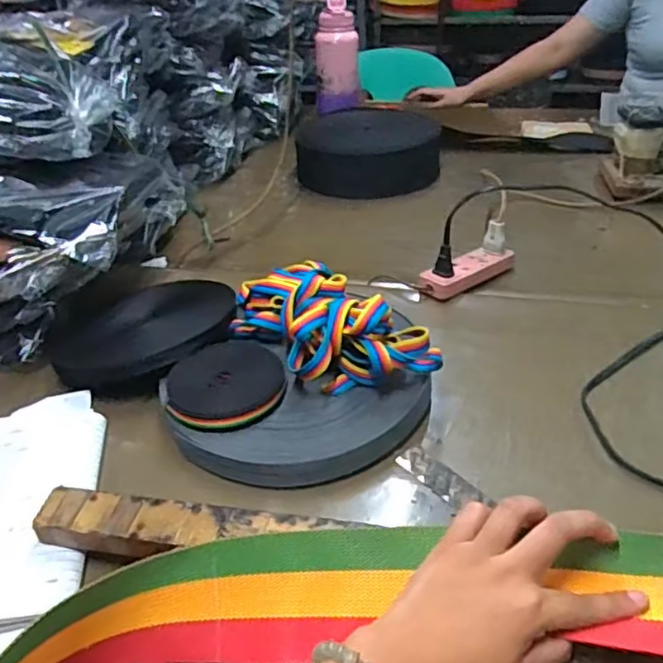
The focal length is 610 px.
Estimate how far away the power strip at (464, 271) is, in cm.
76.8
